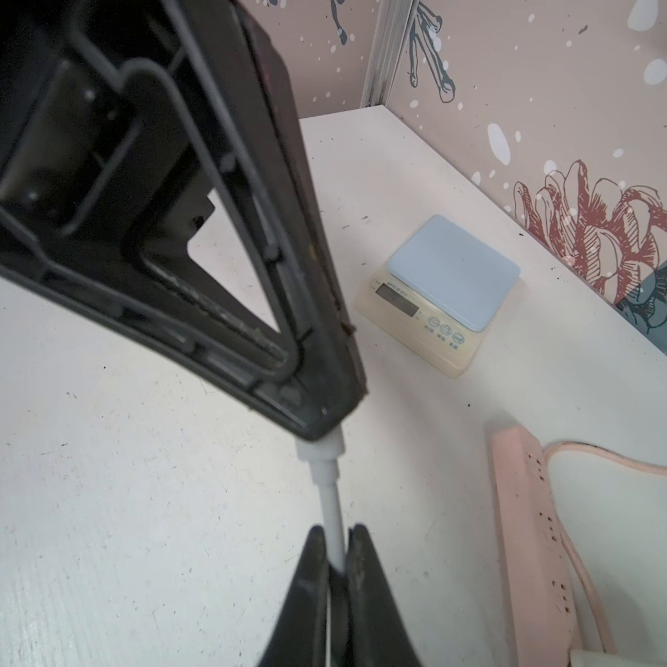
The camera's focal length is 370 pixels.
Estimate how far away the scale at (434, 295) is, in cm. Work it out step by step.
Physical size: about 12.4 cm
Edge pixels: (389, 259), (488, 324)
Size in the image = sqrt((488 - 389)^2 + (324 - 259)^2) = 118 px
Depth = focal length * physical size / size in the image = 370 * 12.4 / 118 = 38.9 cm
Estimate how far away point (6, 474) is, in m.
0.271
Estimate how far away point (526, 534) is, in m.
0.282
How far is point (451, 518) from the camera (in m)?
0.308
